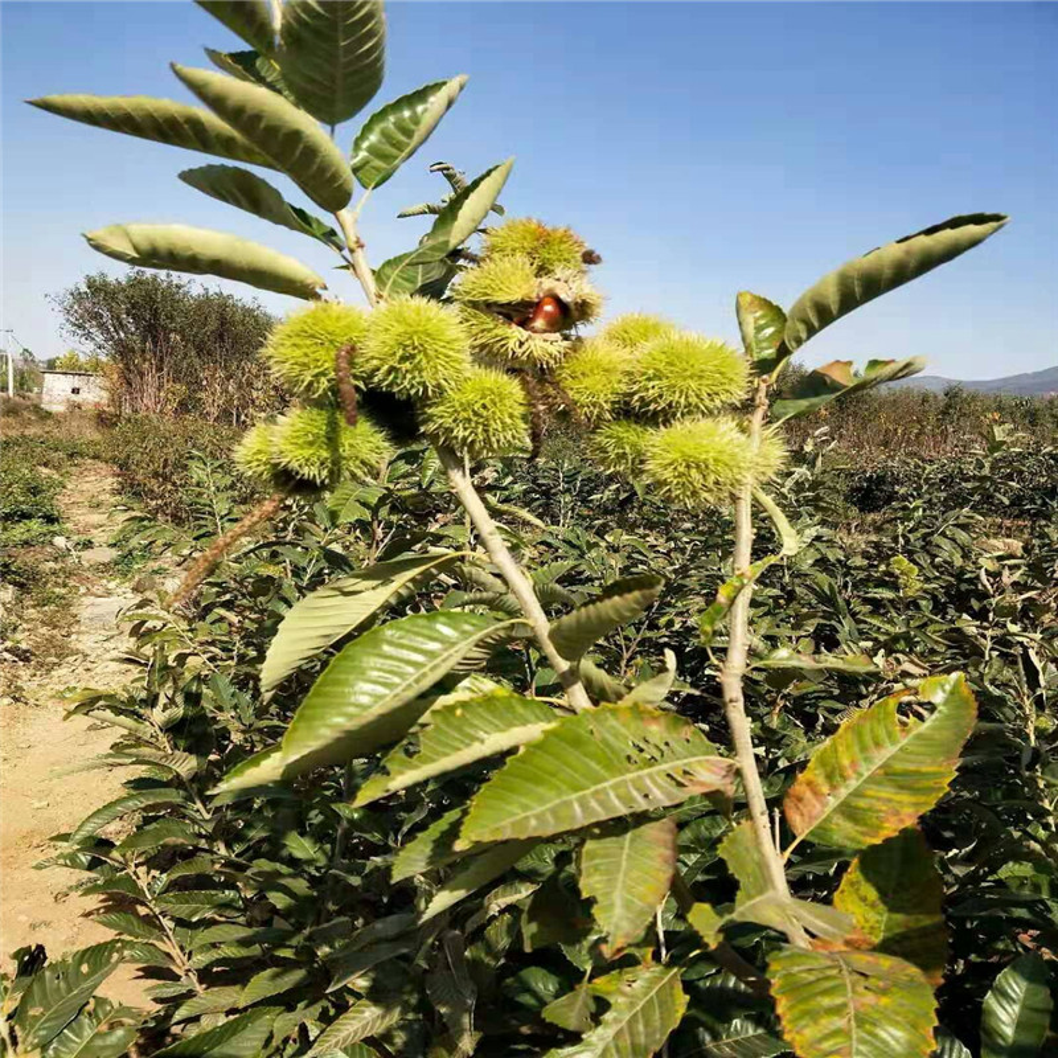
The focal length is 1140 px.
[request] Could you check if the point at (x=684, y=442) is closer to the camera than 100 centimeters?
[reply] Yes.
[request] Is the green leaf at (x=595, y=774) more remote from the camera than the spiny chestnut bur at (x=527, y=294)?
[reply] No.
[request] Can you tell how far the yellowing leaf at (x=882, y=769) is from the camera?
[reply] 59.9 centimeters.
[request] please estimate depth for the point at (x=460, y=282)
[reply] 62.5 centimeters.
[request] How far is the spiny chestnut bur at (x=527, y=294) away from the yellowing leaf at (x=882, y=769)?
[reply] 31.5 centimeters.
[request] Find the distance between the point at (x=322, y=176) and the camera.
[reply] 57.2 centimeters.
